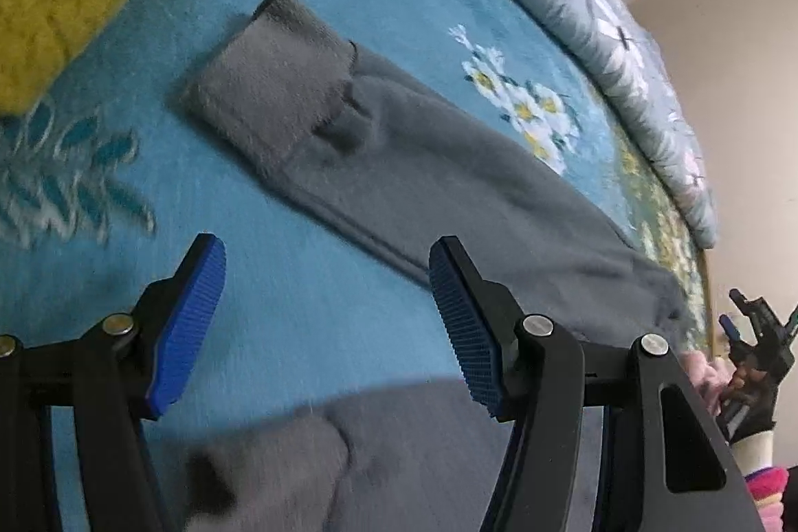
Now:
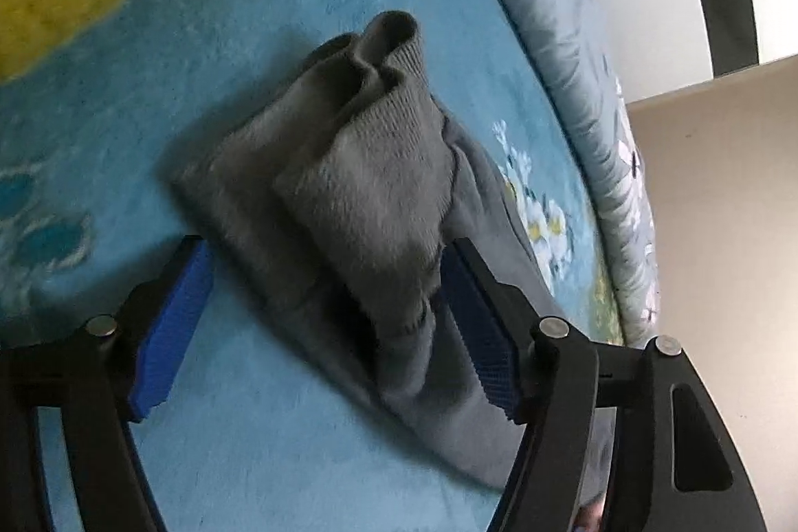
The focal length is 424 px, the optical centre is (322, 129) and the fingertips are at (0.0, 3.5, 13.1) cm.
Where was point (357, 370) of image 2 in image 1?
[351, 219]
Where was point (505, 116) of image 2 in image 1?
[462, 21]
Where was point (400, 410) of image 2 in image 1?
[409, 254]
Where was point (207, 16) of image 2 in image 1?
[178, 5]
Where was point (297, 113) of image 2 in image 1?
[248, 40]
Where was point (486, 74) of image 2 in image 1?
out of view
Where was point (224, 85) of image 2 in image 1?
[202, 42]
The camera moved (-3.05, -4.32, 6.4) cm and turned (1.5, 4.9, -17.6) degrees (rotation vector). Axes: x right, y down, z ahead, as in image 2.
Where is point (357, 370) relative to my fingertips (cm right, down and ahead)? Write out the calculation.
In image 1: (351, 219)
Lens distortion: too large to triangulate
Estimated depth ≈ 13.9 cm
Right of the camera ≈ 1.3 cm
Down from the camera ≈ 9.0 cm
Offset = (right, down, depth) - fingertips = (1.3, 9.0, 13.9) - (0.0, 3.5, 13.1) = (1.3, 5.5, 0.8) cm
Between the fingers? no
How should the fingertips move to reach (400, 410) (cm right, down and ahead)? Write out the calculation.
In image 1: (409, 254)
Lens distortion: too large to triangulate
Estimated depth ≈ 14.8 cm
Right of the camera ≈ 3.3 cm
Down from the camera ≈ 11.9 cm
Offset = (right, down, depth) - fingertips = (3.3, 11.9, 14.8) - (0.0, 3.5, 13.1) = (3.3, 8.4, 1.7) cm
Between the fingers? no
